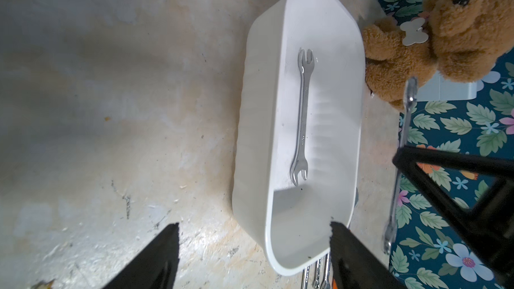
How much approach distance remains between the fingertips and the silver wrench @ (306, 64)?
Approx. 20.0cm
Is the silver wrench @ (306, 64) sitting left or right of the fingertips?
Right
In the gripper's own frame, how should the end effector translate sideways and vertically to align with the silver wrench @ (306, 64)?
Right by 6.1cm, up by 3.8cm
